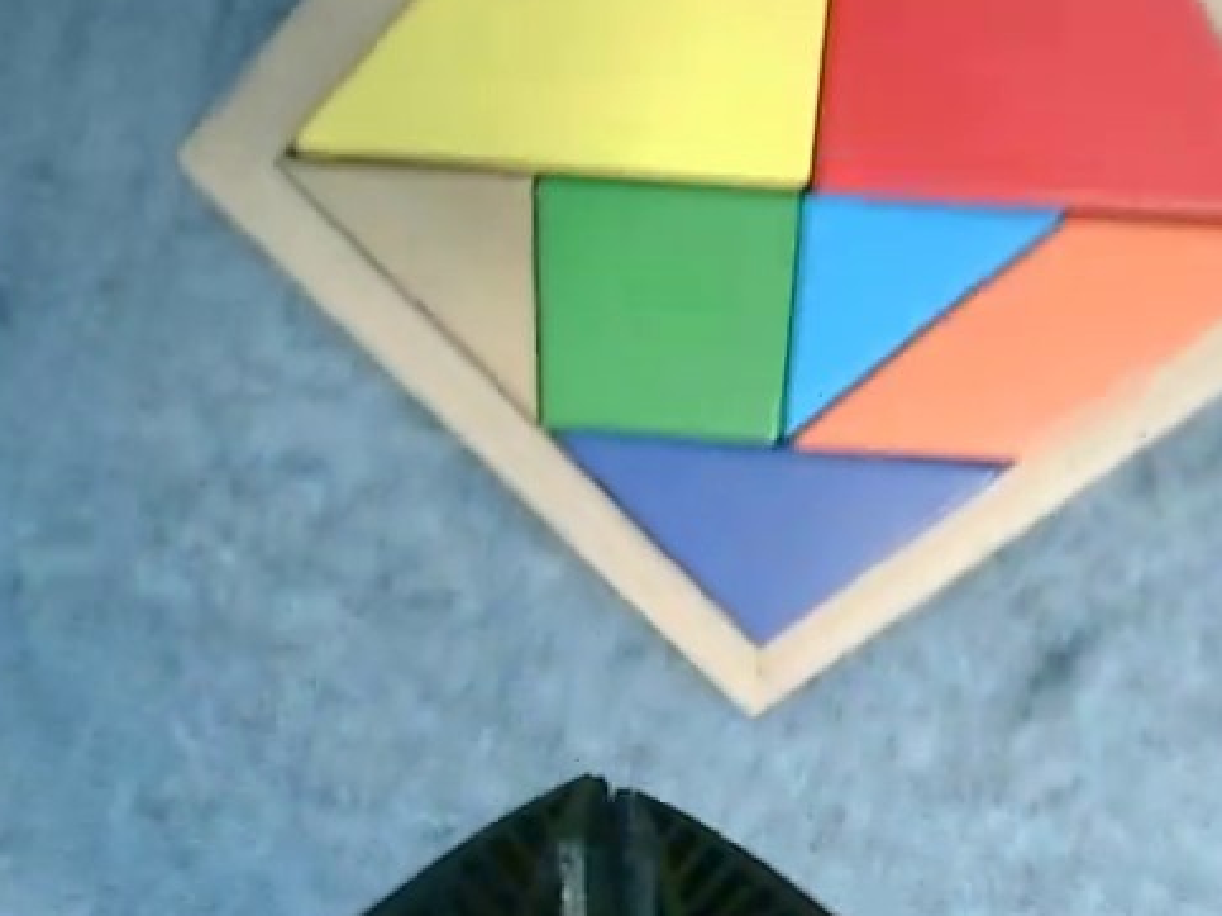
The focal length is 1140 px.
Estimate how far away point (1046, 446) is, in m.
0.167
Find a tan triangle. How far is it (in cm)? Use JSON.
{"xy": [438, 234], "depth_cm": 15.8}
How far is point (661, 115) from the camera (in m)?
0.148
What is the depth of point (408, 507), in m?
0.189
